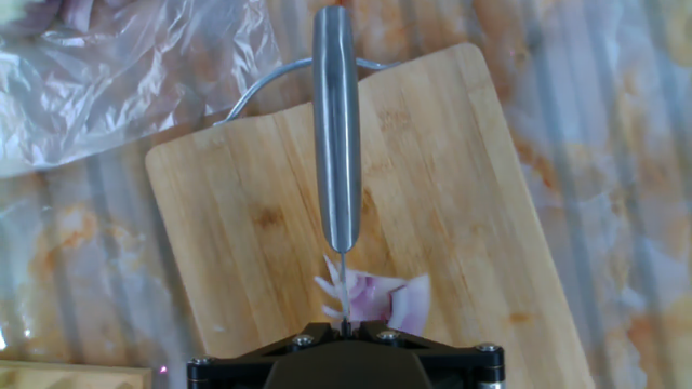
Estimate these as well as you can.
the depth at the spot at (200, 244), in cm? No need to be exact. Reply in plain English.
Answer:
Roughly 33 cm.
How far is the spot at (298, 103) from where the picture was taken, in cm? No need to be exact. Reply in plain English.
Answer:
It's roughly 34 cm from the lens.
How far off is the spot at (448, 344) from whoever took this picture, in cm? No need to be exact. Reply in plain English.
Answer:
The depth is 32 cm.
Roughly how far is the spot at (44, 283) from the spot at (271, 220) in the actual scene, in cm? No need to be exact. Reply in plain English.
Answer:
Looks like 18 cm.
